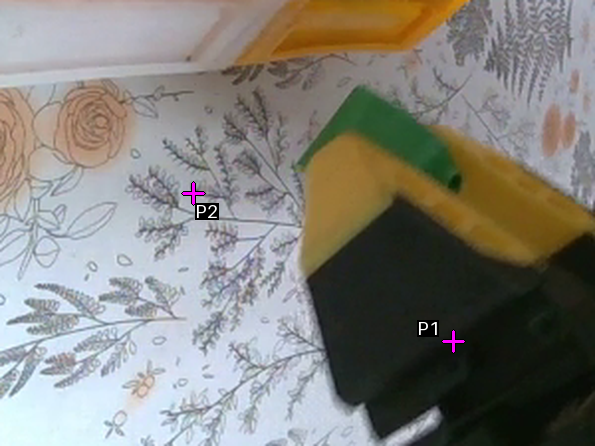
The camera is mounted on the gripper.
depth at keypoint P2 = 290 millimeters
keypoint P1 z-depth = 174 millimeters
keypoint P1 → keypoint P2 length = 143 millimeters
